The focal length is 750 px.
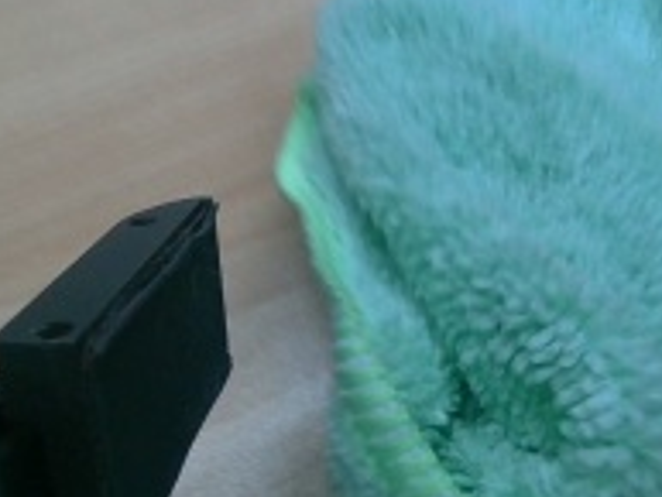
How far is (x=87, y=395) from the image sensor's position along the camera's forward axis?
73 millimetres

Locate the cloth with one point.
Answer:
[605,296]

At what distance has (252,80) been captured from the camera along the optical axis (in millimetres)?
181

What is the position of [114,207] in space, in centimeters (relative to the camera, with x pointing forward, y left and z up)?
(16.9, 4.6, 0.9)

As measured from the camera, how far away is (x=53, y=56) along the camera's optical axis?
19.2 cm

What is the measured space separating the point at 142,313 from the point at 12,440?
0.056 ft

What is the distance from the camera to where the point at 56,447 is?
7.5 centimetres

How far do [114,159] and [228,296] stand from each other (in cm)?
4.5

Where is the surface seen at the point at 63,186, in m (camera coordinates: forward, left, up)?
(0.173, 0.058, 0.013)

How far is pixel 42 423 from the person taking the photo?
74 mm

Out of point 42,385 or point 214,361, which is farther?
point 214,361

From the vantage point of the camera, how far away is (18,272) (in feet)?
0.540

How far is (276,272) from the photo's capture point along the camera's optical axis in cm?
15.6

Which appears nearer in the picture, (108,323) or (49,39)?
(108,323)

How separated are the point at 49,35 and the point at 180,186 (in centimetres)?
5.9

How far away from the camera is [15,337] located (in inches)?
2.92

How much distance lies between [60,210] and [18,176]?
14mm

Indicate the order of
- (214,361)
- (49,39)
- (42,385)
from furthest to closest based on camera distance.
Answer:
(49,39) → (214,361) → (42,385)
